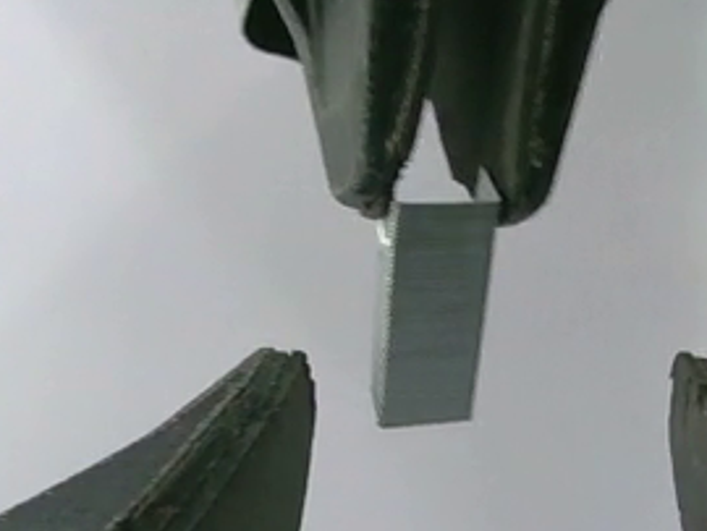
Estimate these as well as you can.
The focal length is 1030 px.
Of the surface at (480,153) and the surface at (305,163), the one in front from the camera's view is the surface at (480,153).
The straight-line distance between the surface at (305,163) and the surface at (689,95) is 0.271 m.
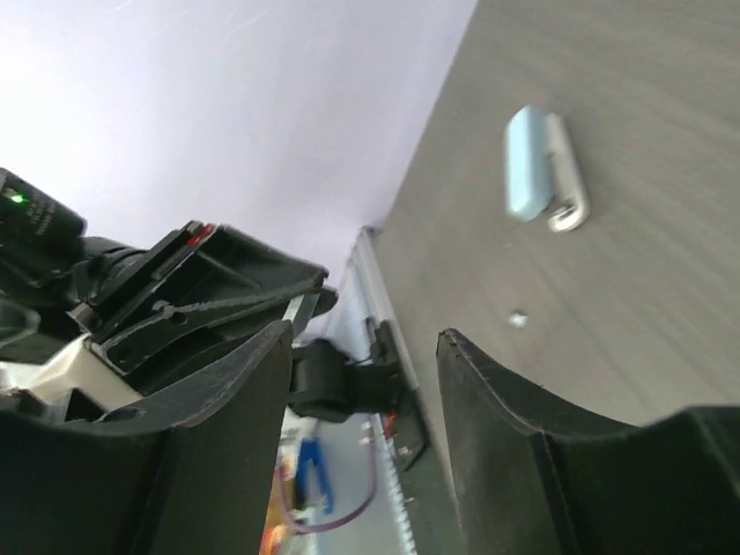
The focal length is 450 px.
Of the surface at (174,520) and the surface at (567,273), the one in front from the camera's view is the surface at (174,520).
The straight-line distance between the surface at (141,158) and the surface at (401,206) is 0.381 m.
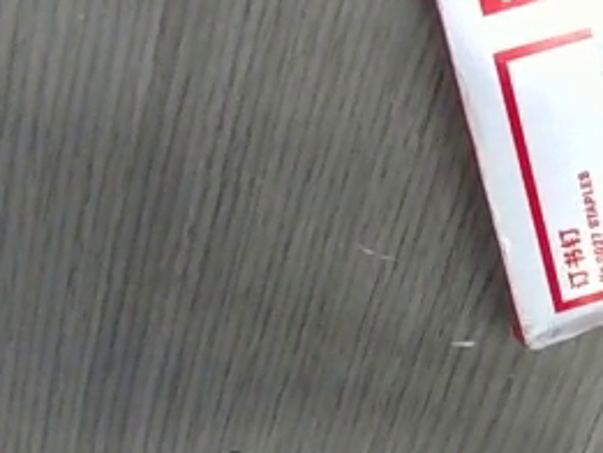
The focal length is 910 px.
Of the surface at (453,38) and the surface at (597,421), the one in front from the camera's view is the surface at (453,38).
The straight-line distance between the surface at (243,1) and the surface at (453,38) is 0.033 m.
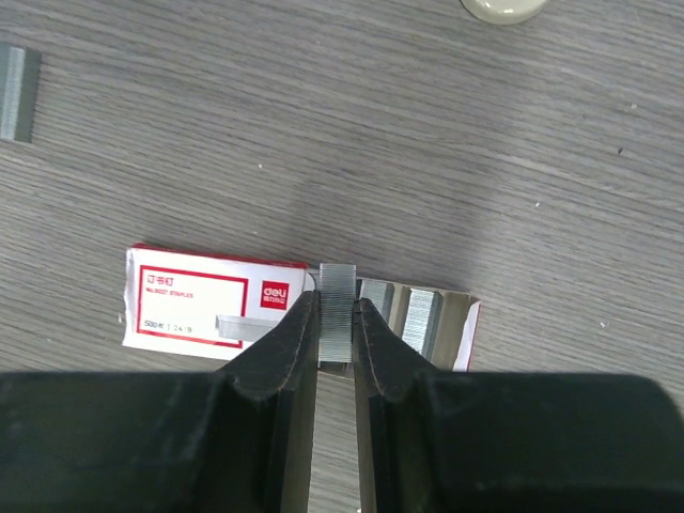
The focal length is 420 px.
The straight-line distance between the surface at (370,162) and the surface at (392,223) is 0.025 m.
